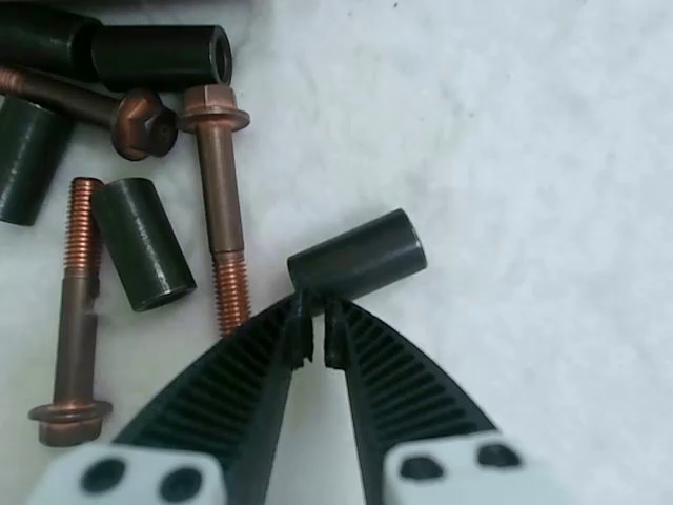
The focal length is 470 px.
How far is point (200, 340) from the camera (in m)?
0.135
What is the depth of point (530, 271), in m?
0.128
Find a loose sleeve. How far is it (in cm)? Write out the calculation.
Location: (357, 257)
Edge pixels: (296, 289), (416, 236)
Size in the image = √((416 − 296)² + (289 − 236)²) = 131 px
Real size ≈ 3.4 cm
Distance = focal length × real size / size in the image = 470 × 3.4 / 131 = 12.2 cm
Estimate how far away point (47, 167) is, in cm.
13.4
